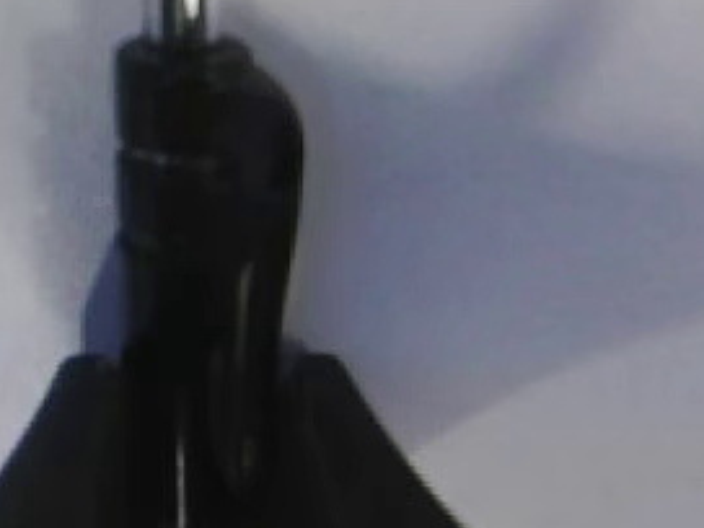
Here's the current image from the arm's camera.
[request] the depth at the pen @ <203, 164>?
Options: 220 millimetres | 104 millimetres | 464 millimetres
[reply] 104 millimetres
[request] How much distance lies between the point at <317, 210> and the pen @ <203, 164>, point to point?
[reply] 17 millimetres
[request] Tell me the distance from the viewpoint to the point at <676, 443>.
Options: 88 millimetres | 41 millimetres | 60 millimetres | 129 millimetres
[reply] 129 millimetres
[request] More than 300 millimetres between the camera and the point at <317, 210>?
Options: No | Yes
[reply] No
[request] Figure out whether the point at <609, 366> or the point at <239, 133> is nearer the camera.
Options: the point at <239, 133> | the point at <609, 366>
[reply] the point at <239, 133>
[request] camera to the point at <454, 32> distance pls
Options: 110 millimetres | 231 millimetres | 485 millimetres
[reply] 110 millimetres
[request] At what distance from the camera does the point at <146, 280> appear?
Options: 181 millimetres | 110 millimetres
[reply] 110 millimetres
